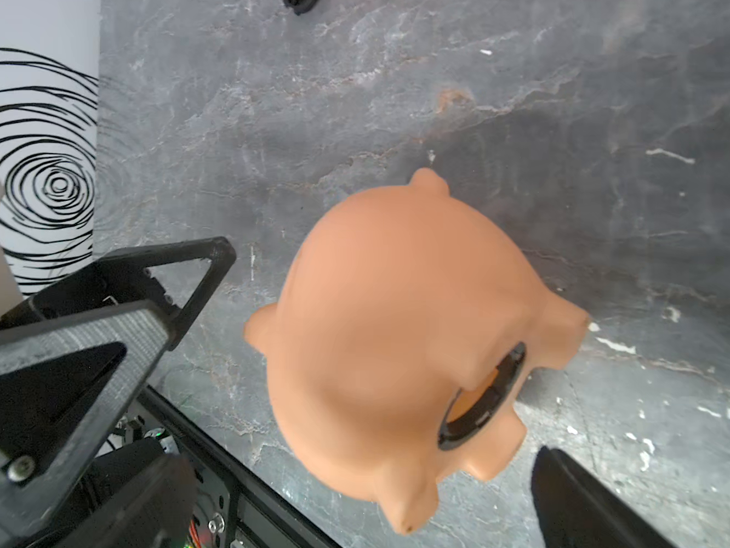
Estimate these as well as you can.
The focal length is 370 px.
pixel <29, 441> depth estimate: 0.13 m
pixel <355, 52> observed depth: 0.23 m
depth at pixel <621, 18>: 0.15 m
pixel <296, 544> observed depth: 0.28 m
estimated 3D distance, pixel <368, 518> to pixel <29, 441>: 0.19 m
pixel <621, 18> / pixel <307, 158> distance: 0.18 m
real distance pixel <296, 544> to pixel <355, 52>: 0.32 m
